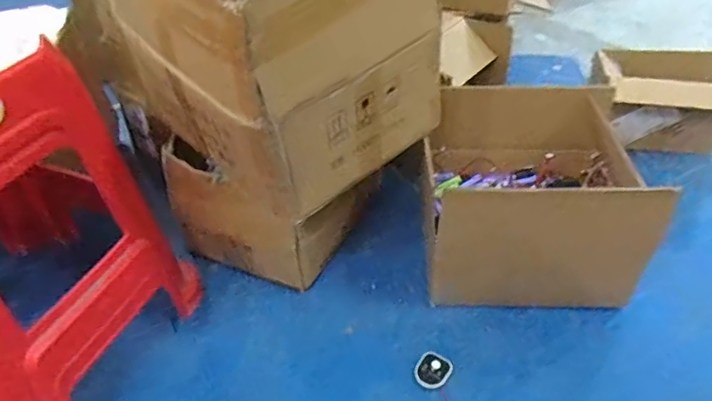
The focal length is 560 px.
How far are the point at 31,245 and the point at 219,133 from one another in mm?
572

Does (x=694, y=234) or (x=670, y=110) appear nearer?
(x=694, y=234)

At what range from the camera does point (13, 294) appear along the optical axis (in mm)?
1029

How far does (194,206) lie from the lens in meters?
0.944

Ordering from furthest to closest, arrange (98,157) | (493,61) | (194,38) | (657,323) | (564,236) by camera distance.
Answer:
(493,61) > (657,323) > (564,236) > (98,157) > (194,38)

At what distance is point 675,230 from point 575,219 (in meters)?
0.368

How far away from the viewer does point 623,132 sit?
1.272 metres

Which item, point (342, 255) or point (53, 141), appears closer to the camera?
point (53, 141)

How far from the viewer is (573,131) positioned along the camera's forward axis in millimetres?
1036

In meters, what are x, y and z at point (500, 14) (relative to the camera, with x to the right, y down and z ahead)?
(0.355, -0.460, 1.371)

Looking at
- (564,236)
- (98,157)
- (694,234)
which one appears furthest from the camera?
(694,234)

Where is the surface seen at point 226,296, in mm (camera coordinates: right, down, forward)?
(-230, 171, 989)

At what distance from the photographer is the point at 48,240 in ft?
3.631

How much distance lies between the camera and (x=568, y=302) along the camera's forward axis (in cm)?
95.7

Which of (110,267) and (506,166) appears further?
(506,166)

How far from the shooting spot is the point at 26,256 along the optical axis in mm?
1070

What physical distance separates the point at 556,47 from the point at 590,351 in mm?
1142

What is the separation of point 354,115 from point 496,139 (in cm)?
44.4

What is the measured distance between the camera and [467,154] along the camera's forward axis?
1112 mm

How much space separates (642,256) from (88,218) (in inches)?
38.08

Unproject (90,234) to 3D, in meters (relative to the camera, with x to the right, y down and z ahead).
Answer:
(-0.501, 0.063, 1.049)

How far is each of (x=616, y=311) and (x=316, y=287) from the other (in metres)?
0.528

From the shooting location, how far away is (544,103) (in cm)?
104.4
